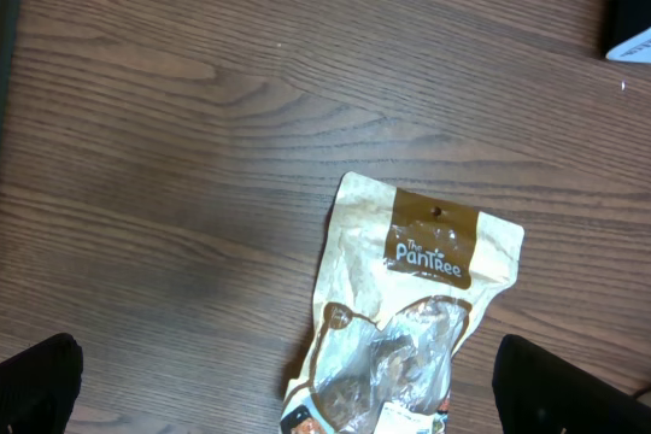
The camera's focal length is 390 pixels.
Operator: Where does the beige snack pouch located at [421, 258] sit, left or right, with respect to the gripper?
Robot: right
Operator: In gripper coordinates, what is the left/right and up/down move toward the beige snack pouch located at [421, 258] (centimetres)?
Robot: right by 10.4, down by 8.2
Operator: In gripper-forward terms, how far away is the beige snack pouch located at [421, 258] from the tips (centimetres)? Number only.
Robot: 17.7
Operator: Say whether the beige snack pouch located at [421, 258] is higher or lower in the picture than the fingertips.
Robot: higher
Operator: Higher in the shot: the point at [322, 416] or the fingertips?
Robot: the fingertips
